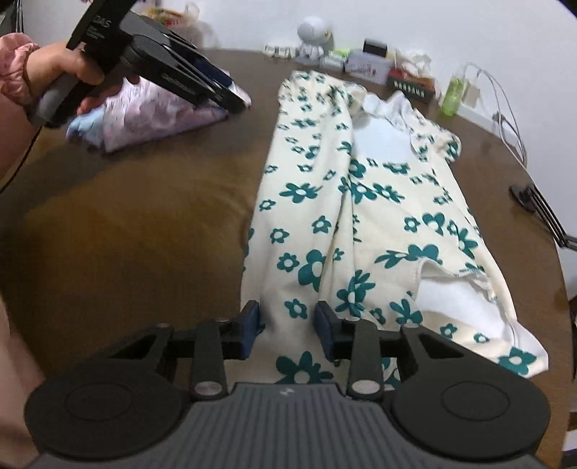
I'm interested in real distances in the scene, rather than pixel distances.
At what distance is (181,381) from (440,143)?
37.8 cm

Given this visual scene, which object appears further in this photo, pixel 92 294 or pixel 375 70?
pixel 375 70

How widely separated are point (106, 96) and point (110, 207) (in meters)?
0.12

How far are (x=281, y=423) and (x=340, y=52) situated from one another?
2.413 ft

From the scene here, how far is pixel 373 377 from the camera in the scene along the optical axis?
61mm

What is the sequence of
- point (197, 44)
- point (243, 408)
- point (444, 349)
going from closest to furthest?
1. point (243, 408)
2. point (444, 349)
3. point (197, 44)

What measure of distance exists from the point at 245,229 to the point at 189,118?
20.0cm

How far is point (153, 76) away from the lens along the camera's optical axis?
0.15 metres

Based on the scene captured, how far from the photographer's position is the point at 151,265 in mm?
204

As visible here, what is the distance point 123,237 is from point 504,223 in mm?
437

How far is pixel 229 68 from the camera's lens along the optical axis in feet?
1.73

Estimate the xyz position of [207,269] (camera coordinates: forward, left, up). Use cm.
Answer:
(20.7, 6.4, -1.7)

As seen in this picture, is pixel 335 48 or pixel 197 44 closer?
pixel 335 48

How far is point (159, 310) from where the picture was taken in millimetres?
183

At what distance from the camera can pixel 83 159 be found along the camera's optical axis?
0.960 feet

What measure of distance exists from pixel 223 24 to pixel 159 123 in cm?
62.8

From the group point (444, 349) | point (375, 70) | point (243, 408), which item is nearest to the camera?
point (243, 408)

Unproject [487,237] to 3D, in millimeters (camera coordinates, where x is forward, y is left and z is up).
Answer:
(255, -229, 12)

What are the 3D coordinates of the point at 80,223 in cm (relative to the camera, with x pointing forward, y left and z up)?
(22.5, 22.1, 2.6)

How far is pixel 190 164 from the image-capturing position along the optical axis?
0.937 ft

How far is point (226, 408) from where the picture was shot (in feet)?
0.17

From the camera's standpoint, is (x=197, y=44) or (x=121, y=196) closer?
(x=121, y=196)

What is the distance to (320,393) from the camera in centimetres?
5.6
